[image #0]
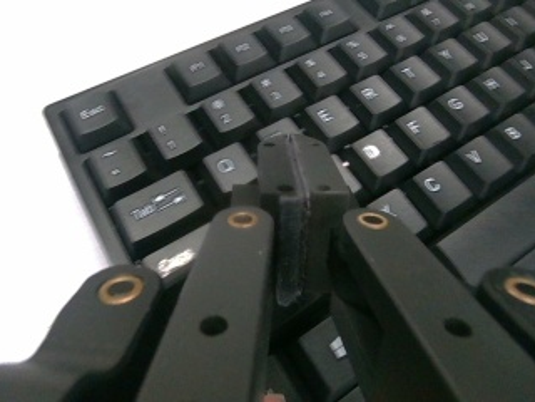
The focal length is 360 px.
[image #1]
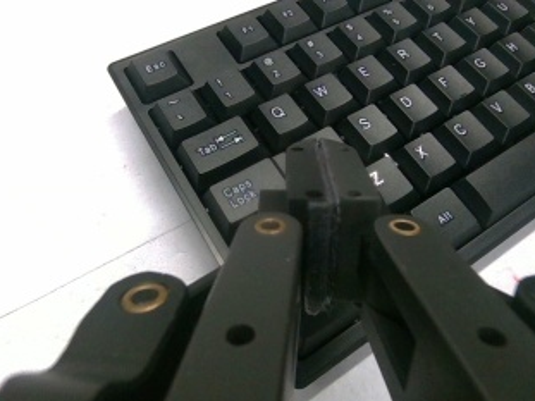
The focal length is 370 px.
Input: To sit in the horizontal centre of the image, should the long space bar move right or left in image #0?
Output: left
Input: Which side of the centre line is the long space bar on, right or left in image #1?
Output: right
